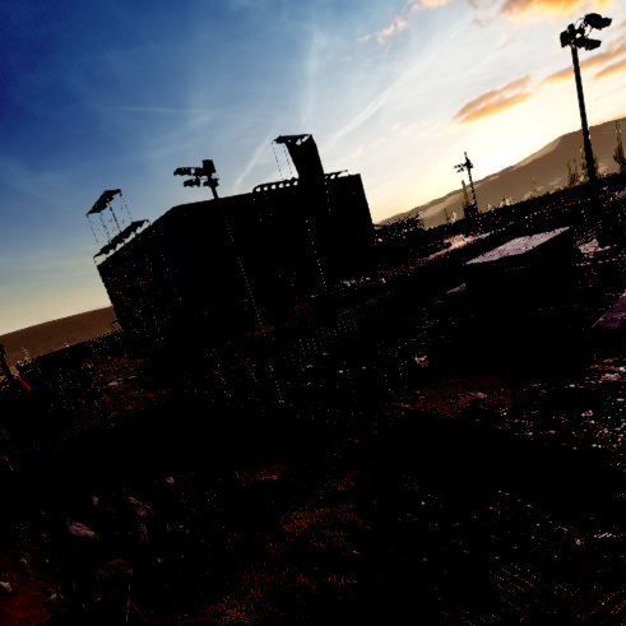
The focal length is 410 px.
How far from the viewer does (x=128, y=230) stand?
3941 centimetres

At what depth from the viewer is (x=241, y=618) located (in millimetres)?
5549

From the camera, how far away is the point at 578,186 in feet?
216

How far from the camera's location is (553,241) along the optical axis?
517 inches

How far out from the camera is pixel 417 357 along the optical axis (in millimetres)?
36885

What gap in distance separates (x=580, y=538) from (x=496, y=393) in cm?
499

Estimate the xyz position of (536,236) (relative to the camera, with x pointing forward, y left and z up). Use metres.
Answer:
(14.47, -7.52, 2.51)

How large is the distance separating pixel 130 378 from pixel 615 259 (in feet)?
95.9

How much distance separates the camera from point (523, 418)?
29.7ft

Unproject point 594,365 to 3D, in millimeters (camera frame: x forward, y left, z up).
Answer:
(10536, -7073, -1369)

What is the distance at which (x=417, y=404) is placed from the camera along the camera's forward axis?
11110 mm

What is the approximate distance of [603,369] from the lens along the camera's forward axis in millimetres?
10201

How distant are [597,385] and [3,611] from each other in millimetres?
16693

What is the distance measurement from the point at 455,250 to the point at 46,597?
169ft

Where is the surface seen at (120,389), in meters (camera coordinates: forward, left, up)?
(26.33, 12.90, -5.17)

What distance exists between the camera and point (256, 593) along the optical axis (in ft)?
19.8
